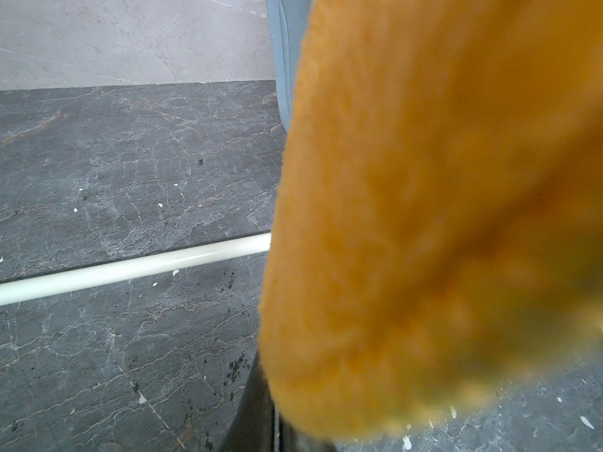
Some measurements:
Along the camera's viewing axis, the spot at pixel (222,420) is 0.145 m out.
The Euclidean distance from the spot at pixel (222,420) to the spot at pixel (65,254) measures 0.169 m.
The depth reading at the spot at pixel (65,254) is 0.184 m.
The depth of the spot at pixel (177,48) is 0.341 m.
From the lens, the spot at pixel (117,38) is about 0.309 m away.
